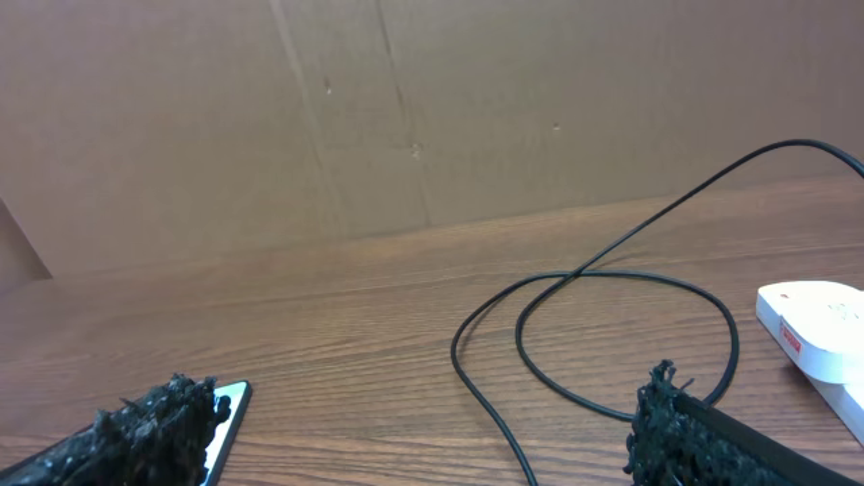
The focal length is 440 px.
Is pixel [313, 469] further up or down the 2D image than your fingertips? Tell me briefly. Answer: Pixel [313, 469] is further down in the 2D image.
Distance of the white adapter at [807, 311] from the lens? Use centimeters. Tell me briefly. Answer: Maybe 26.6 cm.
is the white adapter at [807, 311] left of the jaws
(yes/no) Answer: no
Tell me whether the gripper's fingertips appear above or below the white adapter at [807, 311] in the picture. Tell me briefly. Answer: In the picture, the gripper's fingertips are below the white adapter at [807, 311].
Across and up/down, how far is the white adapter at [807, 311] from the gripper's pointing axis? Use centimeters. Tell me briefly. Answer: Move 23.2 cm to the right and 7.9 cm down.
